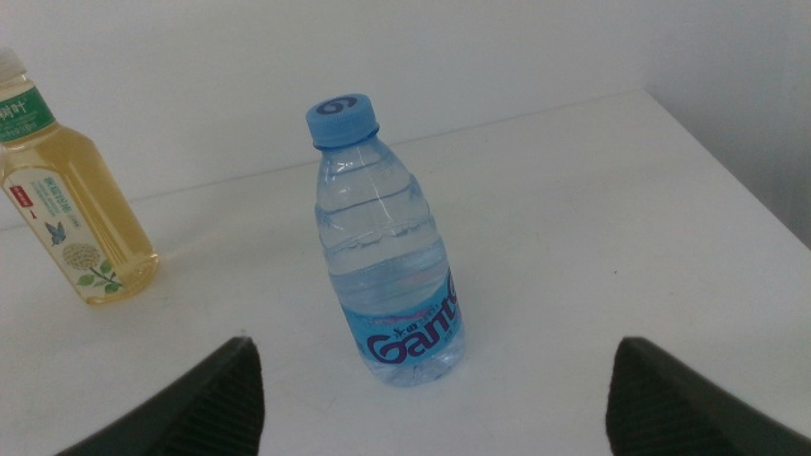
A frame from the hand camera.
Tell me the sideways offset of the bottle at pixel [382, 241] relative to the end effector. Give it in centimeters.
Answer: left: 1.8 centimeters
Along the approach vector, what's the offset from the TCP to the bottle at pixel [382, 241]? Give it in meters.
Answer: about 0.162 meters
